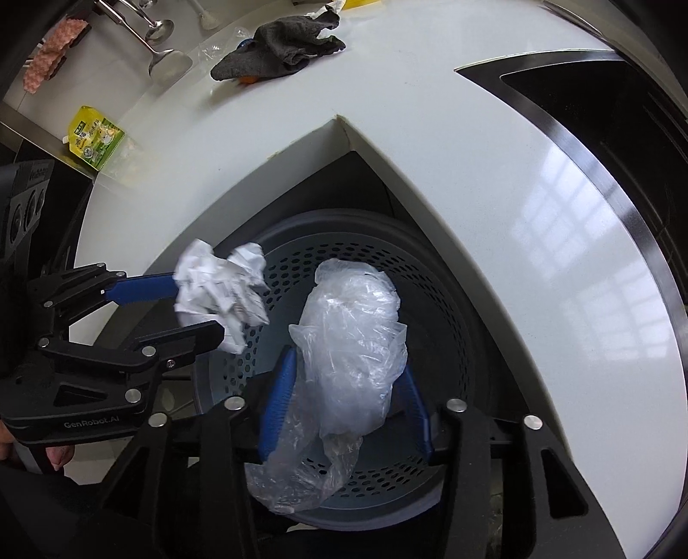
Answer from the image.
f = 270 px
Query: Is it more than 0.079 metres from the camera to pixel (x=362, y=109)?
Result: yes
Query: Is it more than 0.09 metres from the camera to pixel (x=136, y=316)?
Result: yes
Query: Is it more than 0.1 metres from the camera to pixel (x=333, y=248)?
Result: yes
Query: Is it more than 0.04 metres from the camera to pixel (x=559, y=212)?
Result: yes
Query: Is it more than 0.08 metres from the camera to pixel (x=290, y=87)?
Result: yes
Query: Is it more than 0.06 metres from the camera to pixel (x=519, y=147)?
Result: yes
